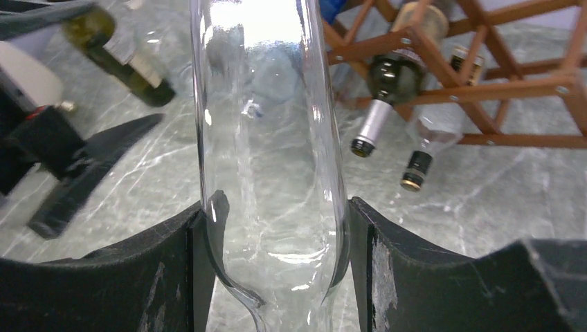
please estimate depth for pixel (x=399, y=275)
(Unit: inches)
roughly 2.9 in
distance from camera to pixel (x=193, y=297), in inches?
roughly 4.0 in
Tell me the distance from the viewpoint to pixel (x=221, y=84). (Unit: inches)
roughly 4.9 in
Find which of pixel (x=96, y=308) and pixel (x=398, y=126) lies farther from the camera.
pixel (x=398, y=126)
Compared to pixel (x=103, y=146), how much farther from the lens is pixel (x=417, y=57), in inches?
roughly 4.4 in
Let me check the distance from pixel (x=417, y=57) to pixel (x=103, y=146). (Unit: inches)
roughly 13.6 in
